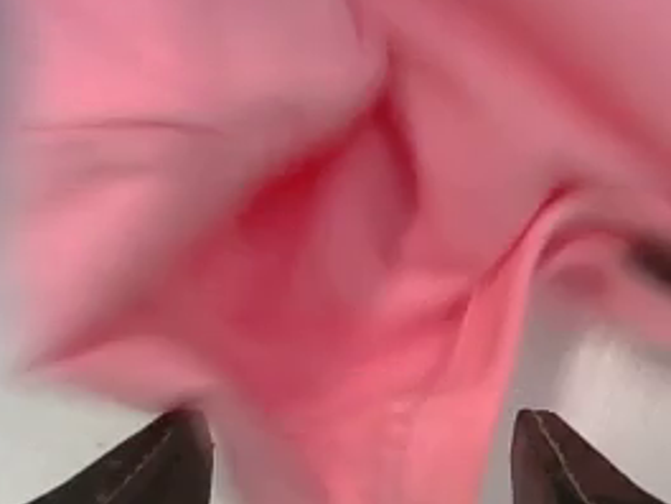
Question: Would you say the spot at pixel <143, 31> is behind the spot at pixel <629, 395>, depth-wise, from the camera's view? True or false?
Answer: False

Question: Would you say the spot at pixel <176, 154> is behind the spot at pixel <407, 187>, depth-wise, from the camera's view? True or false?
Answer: False

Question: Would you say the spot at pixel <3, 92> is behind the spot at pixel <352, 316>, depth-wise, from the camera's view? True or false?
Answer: True

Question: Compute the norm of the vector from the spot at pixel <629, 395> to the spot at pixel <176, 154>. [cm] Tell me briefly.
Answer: Between the spot at pixel <629, 395> and the spot at pixel <176, 154>, the distance is 14.0 centimetres.

